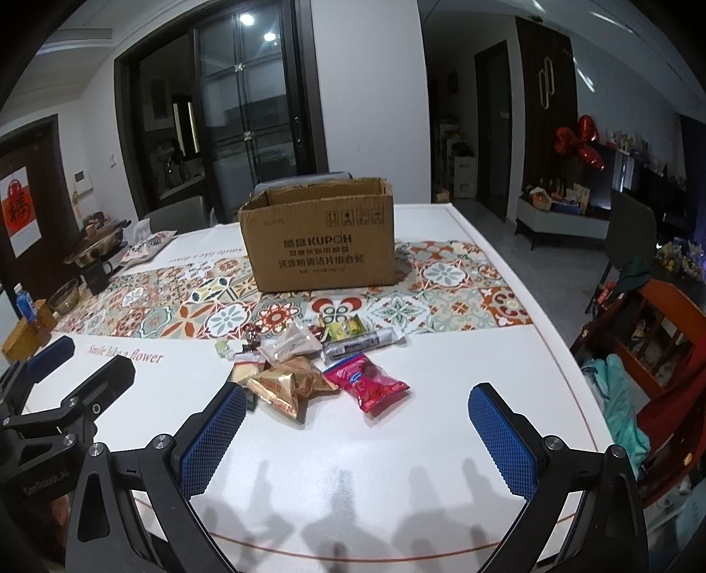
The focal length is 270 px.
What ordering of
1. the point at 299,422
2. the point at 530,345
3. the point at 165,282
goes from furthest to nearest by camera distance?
the point at 165,282
the point at 530,345
the point at 299,422

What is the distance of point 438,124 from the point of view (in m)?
3.311

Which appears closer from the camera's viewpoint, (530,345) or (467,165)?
(530,345)

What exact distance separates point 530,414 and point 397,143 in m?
1.526

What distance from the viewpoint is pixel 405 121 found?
49.86 inches

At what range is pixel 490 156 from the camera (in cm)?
279.9

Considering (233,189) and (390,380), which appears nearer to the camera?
(390,380)

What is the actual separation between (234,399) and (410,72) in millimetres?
1678

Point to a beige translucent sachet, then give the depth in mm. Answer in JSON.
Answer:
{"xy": [291, 344], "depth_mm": 315}

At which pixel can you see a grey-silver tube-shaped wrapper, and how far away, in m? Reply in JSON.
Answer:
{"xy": [358, 344], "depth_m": 0.326}

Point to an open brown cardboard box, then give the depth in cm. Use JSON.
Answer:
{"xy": [320, 240], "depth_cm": 39.5}

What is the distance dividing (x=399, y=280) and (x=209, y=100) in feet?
6.003

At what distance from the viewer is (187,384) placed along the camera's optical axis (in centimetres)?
30.4

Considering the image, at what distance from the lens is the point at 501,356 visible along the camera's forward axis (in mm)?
303

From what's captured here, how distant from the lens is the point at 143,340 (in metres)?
0.386

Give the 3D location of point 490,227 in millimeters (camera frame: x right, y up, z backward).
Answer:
(1386, 801, -2526)

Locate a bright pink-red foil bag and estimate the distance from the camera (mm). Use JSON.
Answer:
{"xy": [369, 381], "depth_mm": 267}

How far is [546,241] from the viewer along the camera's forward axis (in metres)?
2.166

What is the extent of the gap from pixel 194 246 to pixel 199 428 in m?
0.839

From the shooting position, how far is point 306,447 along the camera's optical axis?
23.7 centimetres

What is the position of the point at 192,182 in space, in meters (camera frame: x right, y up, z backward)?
(-1.742, 1.283, -2.275)
